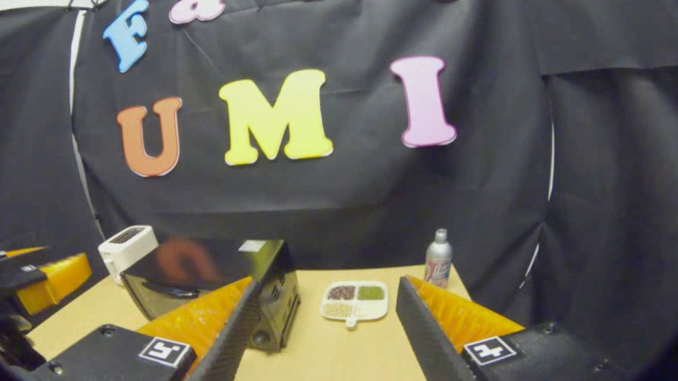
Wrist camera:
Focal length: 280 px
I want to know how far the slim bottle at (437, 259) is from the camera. Looks like 0.613 metres.
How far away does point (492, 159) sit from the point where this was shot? I'd estimate 0.787 metres.
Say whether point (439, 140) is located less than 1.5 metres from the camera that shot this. yep
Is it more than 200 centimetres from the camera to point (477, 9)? nope
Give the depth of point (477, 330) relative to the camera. Depth: 0.088 metres.
